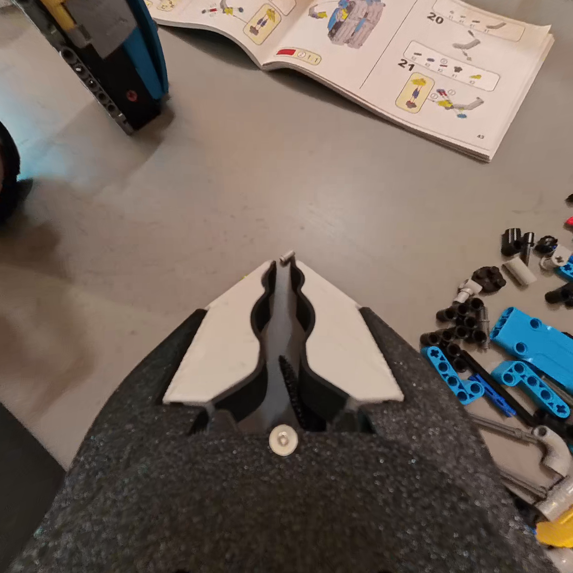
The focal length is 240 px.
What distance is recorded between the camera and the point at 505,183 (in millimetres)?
160

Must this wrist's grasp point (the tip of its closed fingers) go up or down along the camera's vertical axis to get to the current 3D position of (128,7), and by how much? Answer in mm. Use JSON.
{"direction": "up", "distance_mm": 146}

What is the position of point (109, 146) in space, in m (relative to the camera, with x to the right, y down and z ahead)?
(-0.138, -0.110, 0.188)

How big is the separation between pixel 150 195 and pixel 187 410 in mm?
168

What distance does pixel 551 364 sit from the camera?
125 mm

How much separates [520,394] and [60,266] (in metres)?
0.294

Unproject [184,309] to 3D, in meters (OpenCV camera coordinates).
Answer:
(-0.065, 0.015, 0.153)

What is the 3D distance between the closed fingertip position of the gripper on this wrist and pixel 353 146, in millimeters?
102

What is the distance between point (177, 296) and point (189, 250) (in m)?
0.032

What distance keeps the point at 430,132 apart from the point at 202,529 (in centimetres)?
22.8

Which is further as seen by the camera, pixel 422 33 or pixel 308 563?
pixel 422 33

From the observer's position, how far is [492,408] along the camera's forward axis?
129 mm

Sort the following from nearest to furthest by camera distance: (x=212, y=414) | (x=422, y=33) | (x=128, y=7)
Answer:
(x=212, y=414)
(x=128, y=7)
(x=422, y=33)

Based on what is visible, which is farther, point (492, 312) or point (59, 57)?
point (59, 57)

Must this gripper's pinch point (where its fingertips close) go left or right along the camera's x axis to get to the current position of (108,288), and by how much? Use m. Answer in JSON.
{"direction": "left", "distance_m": 0.118}

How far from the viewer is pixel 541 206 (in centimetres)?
15.4

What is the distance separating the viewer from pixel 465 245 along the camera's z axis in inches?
5.97

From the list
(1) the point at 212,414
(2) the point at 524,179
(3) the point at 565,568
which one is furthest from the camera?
(2) the point at 524,179

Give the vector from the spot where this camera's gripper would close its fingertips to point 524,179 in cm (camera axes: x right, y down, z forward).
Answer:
(15.9, -5.6, 0.7)

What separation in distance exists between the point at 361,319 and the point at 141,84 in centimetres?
21.8

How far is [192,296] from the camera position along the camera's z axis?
15.5 cm

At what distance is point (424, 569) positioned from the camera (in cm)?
3.6

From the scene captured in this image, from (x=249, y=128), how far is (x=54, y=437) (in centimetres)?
23.8

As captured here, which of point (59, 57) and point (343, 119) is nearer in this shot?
point (343, 119)

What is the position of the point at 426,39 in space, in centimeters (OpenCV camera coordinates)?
(10.8, -19.2, 18.6)

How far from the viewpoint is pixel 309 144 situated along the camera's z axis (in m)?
0.177

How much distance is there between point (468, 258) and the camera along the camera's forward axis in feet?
0.490
